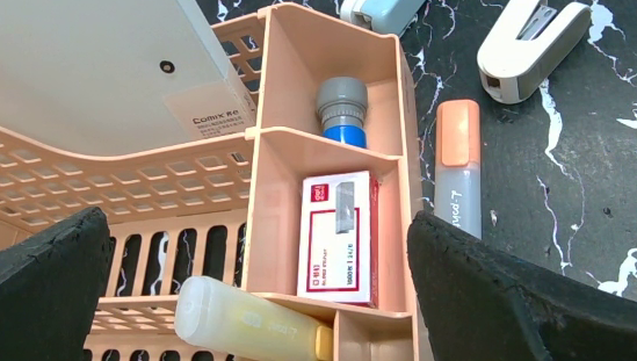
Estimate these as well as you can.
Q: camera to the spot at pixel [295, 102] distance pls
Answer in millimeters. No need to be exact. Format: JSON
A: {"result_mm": 288}
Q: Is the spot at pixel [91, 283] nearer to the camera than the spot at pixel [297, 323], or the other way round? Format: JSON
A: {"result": "spot at pixel [91, 283]"}
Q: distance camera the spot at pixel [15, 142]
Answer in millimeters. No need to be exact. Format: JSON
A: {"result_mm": 252}
